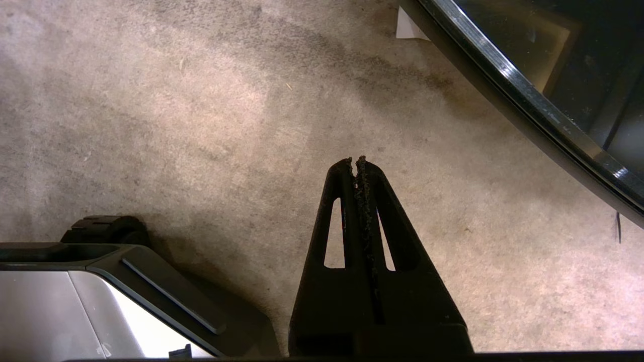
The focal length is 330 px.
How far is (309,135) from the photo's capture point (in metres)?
0.514

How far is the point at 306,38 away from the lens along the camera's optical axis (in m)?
0.495

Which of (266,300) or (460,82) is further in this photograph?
(266,300)

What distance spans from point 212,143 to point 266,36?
18.3 cm

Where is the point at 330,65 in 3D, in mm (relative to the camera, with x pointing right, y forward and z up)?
(8, 500, 174)

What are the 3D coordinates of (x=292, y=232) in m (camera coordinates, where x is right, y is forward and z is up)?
(-0.054, 0.533, -0.087)

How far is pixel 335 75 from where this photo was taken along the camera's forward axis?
502mm

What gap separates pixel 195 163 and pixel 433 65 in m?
0.400

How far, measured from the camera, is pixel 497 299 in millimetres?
544

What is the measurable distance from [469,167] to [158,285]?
45.8cm

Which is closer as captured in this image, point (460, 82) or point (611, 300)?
point (460, 82)

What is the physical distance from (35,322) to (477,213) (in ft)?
1.867

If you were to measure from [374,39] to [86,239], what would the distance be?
0.488 metres

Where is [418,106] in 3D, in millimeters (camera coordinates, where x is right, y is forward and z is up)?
(144, 506, 112)

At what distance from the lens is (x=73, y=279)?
29.7 centimetres

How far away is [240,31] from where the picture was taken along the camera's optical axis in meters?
0.495

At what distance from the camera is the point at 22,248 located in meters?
0.335

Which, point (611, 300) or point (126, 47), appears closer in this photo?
point (126, 47)

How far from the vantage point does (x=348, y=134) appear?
51.3 cm

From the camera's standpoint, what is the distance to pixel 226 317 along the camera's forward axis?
369 mm

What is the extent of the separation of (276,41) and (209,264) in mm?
372
